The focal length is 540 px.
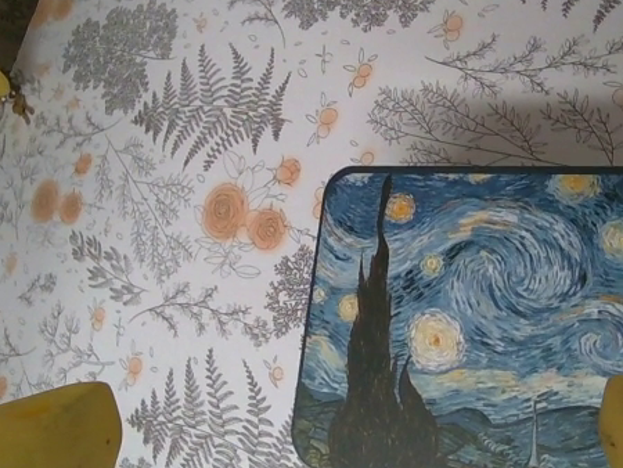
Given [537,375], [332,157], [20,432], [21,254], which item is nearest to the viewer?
[20,432]

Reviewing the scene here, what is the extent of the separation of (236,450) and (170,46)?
311mm

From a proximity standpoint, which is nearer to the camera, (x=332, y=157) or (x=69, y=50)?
(x=332, y=157)

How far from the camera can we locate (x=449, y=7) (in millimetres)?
309

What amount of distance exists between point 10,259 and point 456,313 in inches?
17.87

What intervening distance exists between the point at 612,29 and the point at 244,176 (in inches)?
9.46

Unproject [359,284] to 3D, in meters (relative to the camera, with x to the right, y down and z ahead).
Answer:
(0.020, 0.021, 0.229)

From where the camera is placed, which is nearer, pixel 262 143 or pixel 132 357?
pixel 262 143

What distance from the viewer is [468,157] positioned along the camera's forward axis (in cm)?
28.8

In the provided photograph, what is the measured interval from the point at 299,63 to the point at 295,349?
0.19 meters

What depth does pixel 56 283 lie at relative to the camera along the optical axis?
0.47 meters

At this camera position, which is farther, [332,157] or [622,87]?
[332,157]

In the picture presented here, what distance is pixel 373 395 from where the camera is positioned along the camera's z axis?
0.22m

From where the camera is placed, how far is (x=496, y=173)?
0.20 m

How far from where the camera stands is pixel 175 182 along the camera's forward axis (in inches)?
16.24

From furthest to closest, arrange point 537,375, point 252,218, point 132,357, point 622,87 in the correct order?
point 132,357 > point 252,218 > point 622,87 > point 537,375

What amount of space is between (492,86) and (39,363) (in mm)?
412

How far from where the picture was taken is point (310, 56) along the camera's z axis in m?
0.36

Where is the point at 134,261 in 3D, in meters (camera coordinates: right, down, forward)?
(-0.133, 0.020, 0.422)

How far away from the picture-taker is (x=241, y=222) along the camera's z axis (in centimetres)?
37.0

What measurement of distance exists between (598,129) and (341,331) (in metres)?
0.16

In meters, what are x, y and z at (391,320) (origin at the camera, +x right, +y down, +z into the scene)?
(0.032, 0.035, 0.218)

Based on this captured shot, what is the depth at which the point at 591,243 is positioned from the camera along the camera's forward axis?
0.593ft
